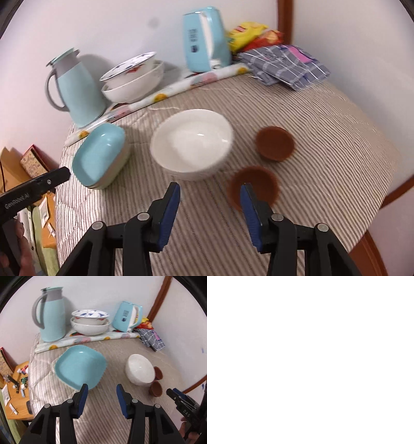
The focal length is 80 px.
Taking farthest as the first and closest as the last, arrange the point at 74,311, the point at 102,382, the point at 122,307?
the point at 122,307
the point at 74,311
the point at 102,382

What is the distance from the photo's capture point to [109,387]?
0.251 meters

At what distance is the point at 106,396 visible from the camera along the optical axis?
232 mm

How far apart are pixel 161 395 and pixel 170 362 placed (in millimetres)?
369

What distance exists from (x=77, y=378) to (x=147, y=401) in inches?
10.66

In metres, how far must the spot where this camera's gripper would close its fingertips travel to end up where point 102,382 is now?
0.126

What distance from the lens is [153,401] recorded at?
0.254m

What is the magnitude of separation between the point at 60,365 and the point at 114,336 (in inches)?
11.49

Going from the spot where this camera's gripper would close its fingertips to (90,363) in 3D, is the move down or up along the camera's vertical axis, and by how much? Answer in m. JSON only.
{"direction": "up", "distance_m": 0.043}

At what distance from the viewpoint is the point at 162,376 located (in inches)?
12.09

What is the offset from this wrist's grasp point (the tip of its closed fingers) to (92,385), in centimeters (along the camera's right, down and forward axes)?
(-2.6, 1.8, 7.4)

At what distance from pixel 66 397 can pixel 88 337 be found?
0.260 metres

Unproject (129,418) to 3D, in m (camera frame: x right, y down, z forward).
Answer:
(0.028, 0.053, 0.064)

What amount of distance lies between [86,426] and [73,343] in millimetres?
302

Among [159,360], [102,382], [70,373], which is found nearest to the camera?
[70,373]

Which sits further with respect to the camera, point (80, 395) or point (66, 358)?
point (66, 358)

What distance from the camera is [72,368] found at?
24.3 cm

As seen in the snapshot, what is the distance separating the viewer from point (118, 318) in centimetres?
42.0

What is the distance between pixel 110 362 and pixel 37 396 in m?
0.290

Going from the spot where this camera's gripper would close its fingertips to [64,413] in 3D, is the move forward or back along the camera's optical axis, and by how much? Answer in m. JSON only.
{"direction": "back", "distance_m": 0.074}

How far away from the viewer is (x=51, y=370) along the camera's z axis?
23.2 cm

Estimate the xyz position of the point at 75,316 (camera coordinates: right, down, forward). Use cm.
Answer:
(-11.5, -21.0, 27.9)

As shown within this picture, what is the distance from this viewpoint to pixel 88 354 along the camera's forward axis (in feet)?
0.890

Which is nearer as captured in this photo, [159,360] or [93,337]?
[93,337]

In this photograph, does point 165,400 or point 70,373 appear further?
point 165,400

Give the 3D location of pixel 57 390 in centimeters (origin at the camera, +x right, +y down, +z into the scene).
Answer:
(-13.4, 7.4, 20.4)

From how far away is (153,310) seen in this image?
538mm
